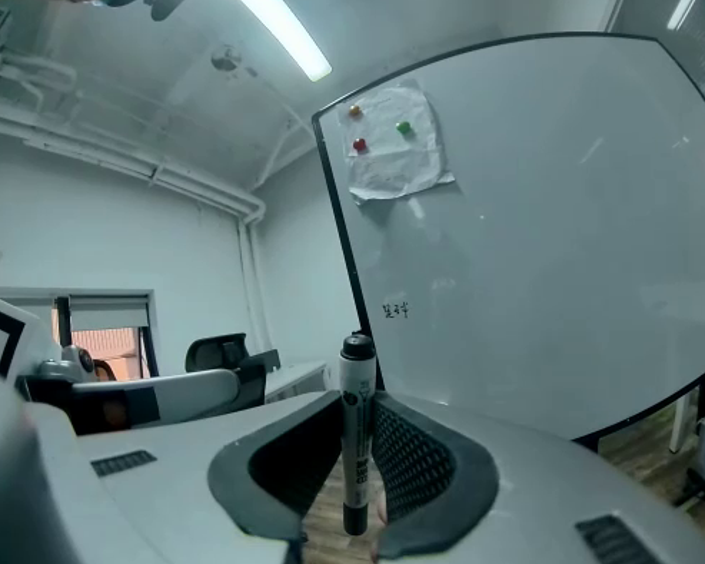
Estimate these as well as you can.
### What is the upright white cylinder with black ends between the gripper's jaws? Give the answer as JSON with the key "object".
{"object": "marker pen"}

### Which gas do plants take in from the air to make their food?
Carbon dioxide

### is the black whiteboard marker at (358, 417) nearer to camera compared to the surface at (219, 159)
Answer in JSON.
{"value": true}

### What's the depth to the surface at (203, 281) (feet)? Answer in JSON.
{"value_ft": 6.8}

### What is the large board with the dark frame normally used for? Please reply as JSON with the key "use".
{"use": "writing and drawing with erasable markers"}

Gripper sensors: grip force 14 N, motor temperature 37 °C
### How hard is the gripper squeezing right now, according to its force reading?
The grip force reading is 14 N.

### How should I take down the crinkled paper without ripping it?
Remove the pins first, then lift it gently.

